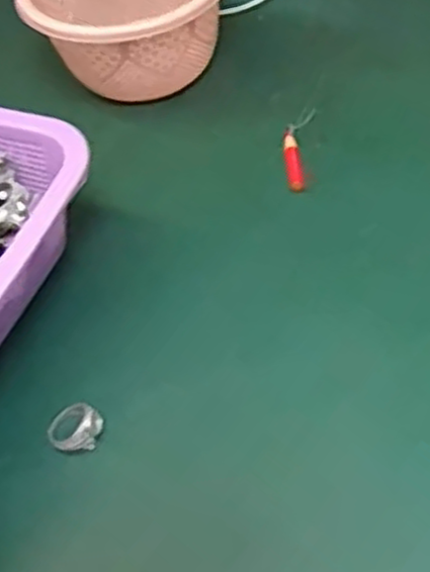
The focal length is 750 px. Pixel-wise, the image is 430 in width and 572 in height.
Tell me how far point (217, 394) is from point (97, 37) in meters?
0.248

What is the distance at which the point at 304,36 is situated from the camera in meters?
0.586

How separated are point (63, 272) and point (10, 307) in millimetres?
54

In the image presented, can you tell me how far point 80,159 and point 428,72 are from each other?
0.289m

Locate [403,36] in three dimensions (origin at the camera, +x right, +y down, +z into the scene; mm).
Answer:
(153, -203, 579)

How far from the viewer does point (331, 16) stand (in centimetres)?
60.1

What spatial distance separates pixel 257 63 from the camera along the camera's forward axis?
57.6 centimetres

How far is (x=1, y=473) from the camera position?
0.402m

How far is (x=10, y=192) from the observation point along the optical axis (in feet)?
1.462

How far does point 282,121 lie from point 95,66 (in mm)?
137

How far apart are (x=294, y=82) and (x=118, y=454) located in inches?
11.86

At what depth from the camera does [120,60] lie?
0.511 metres

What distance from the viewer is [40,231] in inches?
15.32

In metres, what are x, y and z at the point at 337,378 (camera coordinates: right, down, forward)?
(0.069, 0.050, 0.428)

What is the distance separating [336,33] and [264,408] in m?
0.325

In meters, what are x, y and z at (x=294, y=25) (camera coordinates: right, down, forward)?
(0.066, -0.216, 0.595)

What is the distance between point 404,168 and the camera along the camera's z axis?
0.496 m

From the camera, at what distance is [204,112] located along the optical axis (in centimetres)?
55.9
